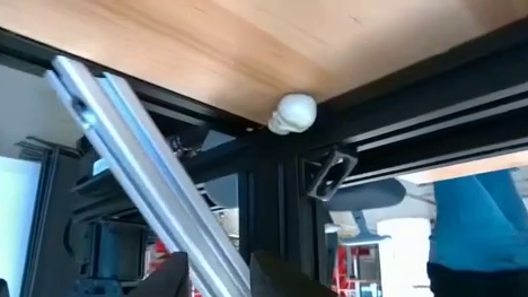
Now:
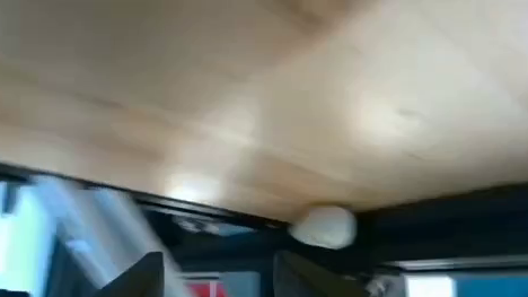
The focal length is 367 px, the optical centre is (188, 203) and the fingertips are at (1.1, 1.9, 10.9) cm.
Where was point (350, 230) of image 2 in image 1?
[313, 113]
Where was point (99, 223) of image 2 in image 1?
[113, 112]
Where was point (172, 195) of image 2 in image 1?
[169, 86]
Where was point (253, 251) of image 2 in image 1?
[234, 156]
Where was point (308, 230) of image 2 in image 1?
[281, 117]
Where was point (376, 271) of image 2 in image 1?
[336, 149]
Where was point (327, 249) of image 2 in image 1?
[295, 133]
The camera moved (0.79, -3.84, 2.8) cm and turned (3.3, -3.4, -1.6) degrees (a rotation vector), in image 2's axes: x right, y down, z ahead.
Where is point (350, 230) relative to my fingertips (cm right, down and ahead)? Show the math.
Same point in image 1: (313, 113)
Lens distortion: small
With the camera's turn undone = (313, 113) rotated by (-3.3, 3.4, 1.6) degrees = (338, 137)
Parallax in y = 137 - 230 = -93 px
Pixels from centre = 137 - 203 = -66 px
Depth = (focal length · move down - pixels from centre · move ahead) / parallax = (367 · (-3.84) - (-66) · 2.8) / (-93) = (-1409.28 - (-184.8)) / (-93) = -1224.48 / (-93) = 13.2 cm
Right of the camera = (x - centre x) · depth / focal length = (350 - 188) · 13.2 / 367 = 5.8 cm
Down from the camera = (y - centre y) · depth / focal length = (230 - 203) · 13.2 / 367 = 1.0 cm
From the fingertips = (right, down, depth) - fingertips = (5.8, 1.0, 13.2) - (1.1, 1.9, 10.9) = (4.7, -0.9, 2.3) cm
Would the fingertips close on that exact spot? no
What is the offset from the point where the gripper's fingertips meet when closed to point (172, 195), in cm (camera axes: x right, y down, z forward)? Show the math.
Same point in image 1: (169, 86)
Lens distortion: small
With the camera's turn undone = (169, 86) rotated by (-3.3, 3.4, 1.6) degrees = (194, 109)
Parallax in y = 109 - 195 = -86 px
Pixels from centre = 109 - 203 = -94 px
Depth = (focal length · move down - pixels from centre · move ahead) / parallax = (367 · (-3.84) - (-94) · 2.8) / (-86) = (-1409.28 - (-263.2)) / (-86) = -1146.08 / (-86) = 13.3 cm
Right of the camera = (x - centre x) · depth / focal length = (172 - 188) · 13.3 / 367 = -0.6 cm
Down from the camera = (y - centre y) · depth / focal length = (195 - 203) · 13.3 / 367 = -0.3 cm
From the fingertips = (right, down, depth) - fingertips = (-0.6, -0.3, 13.3) - (1.1, 1.9, 10.9) = (-1.7, -2.2, 2.4) cm
Would the fingertips close on that exact spot? no
